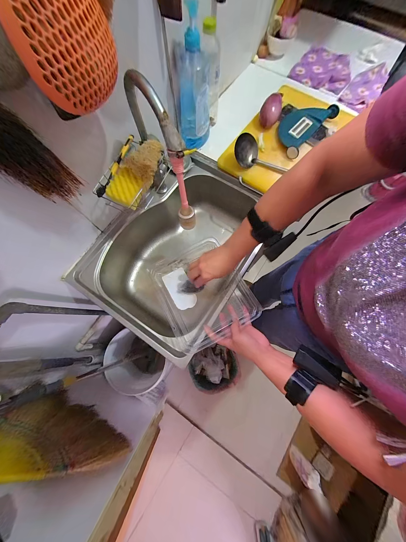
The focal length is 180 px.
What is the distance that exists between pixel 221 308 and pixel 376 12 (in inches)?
56.84

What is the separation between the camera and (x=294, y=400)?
12.34 inches

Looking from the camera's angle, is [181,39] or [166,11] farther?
[181,39]

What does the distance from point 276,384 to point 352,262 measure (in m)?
0.262

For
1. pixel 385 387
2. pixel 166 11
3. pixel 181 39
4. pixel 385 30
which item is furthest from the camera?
pixel 385 30

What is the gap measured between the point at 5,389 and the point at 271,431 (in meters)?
1.740

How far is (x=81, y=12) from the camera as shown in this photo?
0.211 meters

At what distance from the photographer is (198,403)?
1.505 metres

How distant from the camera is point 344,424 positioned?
0.266m

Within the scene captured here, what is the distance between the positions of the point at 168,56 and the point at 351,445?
83.8cm

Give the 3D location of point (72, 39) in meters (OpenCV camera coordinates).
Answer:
(-0.157, -0.278, 0.213)

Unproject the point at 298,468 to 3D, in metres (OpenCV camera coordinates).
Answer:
(0.494, 1.023, 0.921)

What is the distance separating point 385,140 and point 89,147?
0.503m

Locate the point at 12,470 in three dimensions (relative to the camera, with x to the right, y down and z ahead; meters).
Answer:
(-0.423, 0.443, 0.394)

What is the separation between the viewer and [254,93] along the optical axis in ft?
2.496

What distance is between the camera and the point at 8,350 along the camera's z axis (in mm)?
489

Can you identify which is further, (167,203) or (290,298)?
(167,203)

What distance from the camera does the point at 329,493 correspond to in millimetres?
874

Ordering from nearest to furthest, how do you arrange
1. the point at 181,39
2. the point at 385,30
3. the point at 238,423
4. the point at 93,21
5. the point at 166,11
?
the point at 93,21 < the point at 166,11 < the point at 181,39 < the point at 385,30 < the point at 238,423

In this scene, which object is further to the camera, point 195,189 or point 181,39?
point 195,189

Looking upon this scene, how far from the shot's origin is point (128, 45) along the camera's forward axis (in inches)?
15.71

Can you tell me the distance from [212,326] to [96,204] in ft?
1.470

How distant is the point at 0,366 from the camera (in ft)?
1.488
